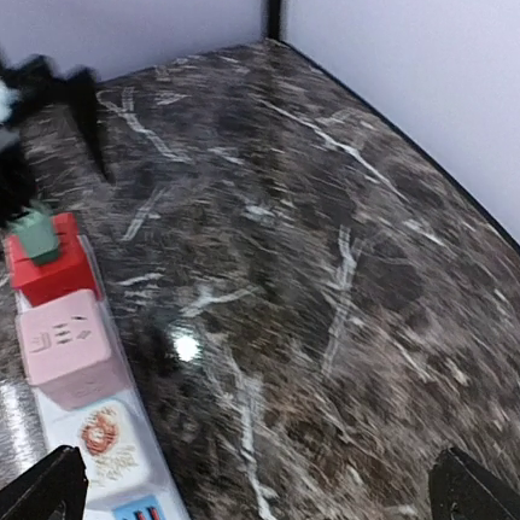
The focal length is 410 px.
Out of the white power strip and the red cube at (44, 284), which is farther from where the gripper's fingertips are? red cube
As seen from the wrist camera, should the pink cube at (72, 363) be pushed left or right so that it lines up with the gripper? right
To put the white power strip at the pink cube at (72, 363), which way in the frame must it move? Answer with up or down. up
